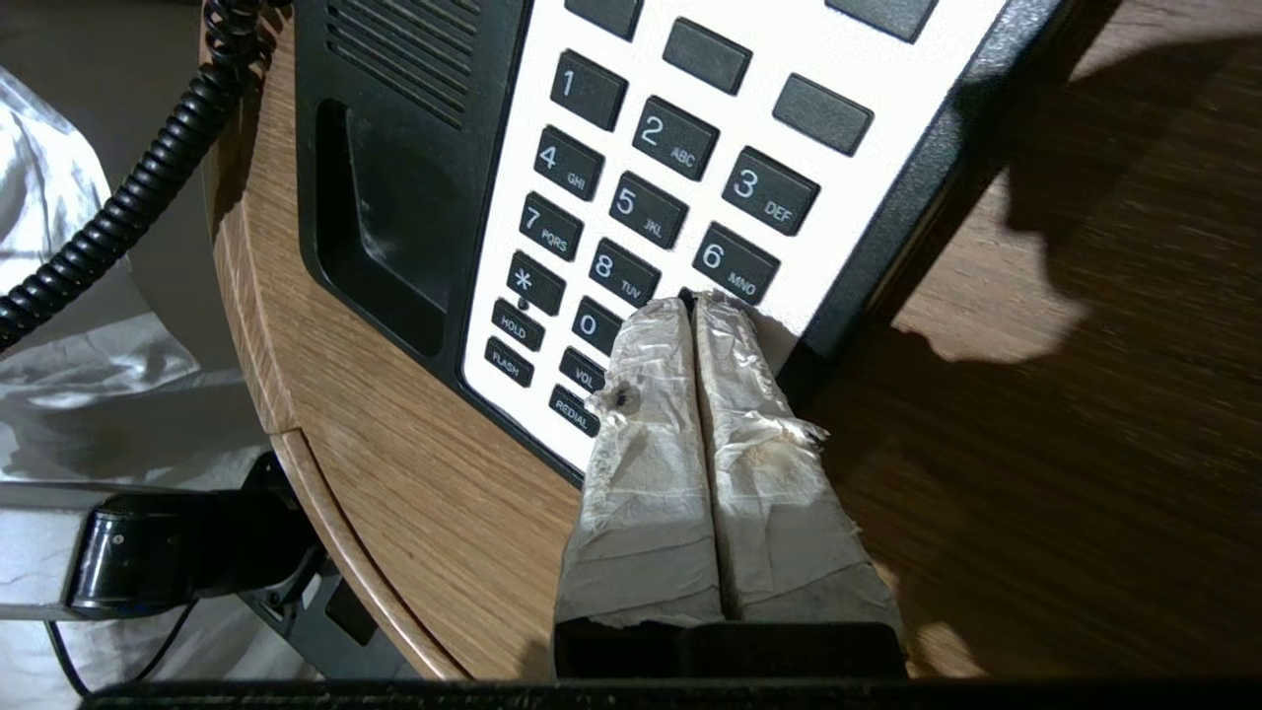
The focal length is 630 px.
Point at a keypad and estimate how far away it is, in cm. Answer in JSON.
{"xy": [642, 212], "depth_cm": 12.2}
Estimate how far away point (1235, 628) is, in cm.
12.8
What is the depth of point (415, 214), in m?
0.174
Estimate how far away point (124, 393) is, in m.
0.507
